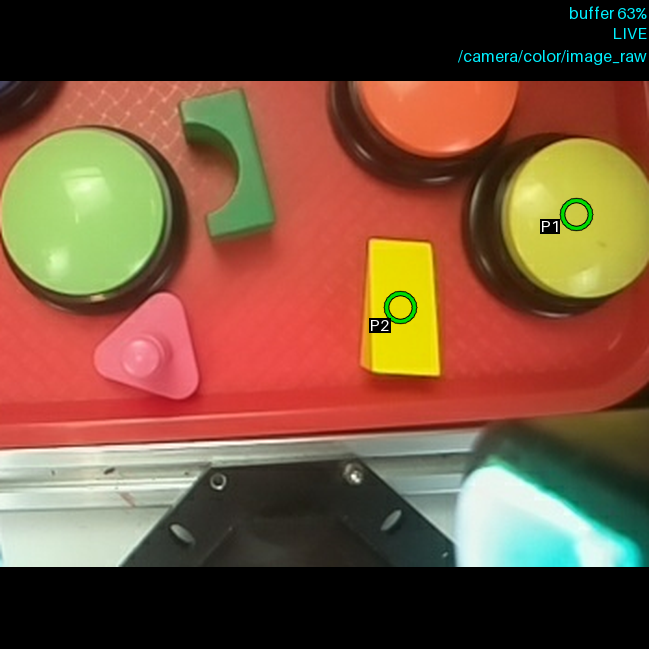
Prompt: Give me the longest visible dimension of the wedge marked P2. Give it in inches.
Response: Roughly 2.5 in.

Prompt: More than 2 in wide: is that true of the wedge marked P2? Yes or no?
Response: No

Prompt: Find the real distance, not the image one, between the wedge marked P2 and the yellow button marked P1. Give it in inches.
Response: It comes to 3.3 in.

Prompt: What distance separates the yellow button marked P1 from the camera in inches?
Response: It's 10.0 in away.

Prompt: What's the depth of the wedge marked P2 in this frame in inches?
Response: The camera is 10.7 in from the wedge marked P2.

